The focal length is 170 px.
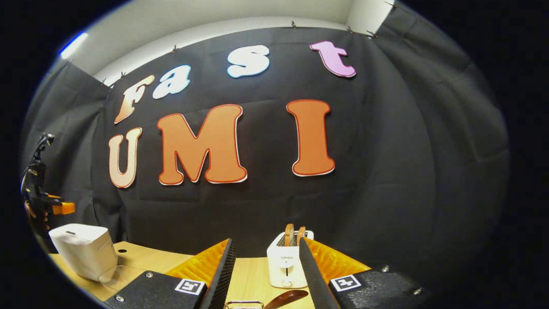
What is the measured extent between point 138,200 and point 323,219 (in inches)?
31.72

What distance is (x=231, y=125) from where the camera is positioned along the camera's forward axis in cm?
57.6

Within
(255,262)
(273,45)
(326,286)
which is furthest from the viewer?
(273,45)

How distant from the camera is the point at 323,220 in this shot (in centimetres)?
57.0

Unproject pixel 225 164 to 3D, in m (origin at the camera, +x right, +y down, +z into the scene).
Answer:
(-0.172, 0.039, 0.558)

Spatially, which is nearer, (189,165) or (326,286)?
(326,286)

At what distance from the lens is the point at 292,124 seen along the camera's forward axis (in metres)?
0.589

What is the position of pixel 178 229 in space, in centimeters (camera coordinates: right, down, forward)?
(-39.4, 35.1, 53.7)

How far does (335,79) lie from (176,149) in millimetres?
732

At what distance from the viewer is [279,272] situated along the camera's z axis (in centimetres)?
33.8

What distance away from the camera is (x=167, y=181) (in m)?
0.535

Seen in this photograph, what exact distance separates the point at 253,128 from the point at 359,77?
0.581m

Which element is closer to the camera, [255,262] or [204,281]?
[204,281]

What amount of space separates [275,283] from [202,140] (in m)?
0.588

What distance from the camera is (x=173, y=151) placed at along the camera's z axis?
546 millimetres

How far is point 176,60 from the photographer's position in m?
0.649

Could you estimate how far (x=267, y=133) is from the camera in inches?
22.90

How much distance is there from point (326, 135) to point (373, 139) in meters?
0.209

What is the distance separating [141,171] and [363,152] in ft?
3.031

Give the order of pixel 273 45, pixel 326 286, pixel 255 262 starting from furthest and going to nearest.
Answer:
pixel 273 45 > pixel 255 262 > pixel 326 286

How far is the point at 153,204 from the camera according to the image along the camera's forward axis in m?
0.532

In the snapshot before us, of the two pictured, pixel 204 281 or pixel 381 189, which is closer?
pixel 204 281

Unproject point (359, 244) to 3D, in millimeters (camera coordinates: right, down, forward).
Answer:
(364, 408, 525)
